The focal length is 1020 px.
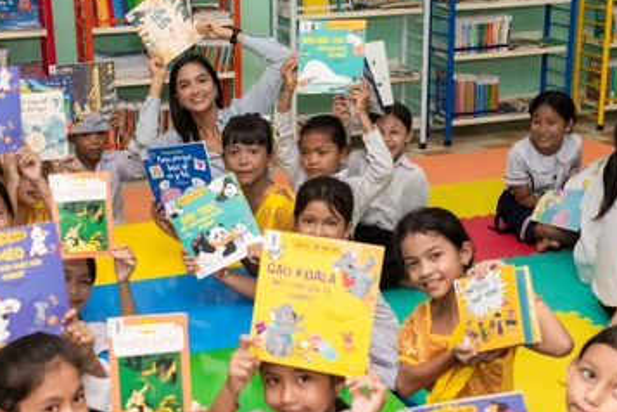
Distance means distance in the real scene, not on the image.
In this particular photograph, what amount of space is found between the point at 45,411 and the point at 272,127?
274cm

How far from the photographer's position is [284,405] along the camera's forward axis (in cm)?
228

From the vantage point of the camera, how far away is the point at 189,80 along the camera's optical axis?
448 cm

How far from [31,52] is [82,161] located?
2592mm

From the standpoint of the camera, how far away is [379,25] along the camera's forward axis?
7.93 m

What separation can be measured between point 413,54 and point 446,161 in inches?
45.7

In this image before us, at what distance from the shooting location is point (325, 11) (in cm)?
725

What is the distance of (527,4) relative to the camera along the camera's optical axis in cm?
770

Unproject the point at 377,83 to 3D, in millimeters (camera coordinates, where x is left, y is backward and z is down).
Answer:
(-318, -4923, -567)

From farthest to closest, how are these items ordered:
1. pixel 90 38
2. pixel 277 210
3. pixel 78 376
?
pixel 90 38 > pixel 277 210 > pixel 78 376

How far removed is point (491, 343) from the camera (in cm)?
251

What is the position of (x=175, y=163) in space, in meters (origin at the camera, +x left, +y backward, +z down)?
(0.50, -3.80, -0.16)

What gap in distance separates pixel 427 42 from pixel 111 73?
3346 millimetres

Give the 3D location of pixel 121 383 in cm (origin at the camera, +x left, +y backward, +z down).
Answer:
(40, -213, 38)

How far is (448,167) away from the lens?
698 cm

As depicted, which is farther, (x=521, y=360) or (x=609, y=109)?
(x=609, y=109)

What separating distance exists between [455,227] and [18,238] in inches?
47.0

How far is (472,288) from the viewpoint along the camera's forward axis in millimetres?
2569

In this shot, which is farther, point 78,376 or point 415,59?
point 415,59

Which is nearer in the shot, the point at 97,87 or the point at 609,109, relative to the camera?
the point at 97,87

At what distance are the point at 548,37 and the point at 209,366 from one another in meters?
5.81

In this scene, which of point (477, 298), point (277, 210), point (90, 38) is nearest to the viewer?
point (477, 298)

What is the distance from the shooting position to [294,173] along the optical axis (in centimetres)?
461
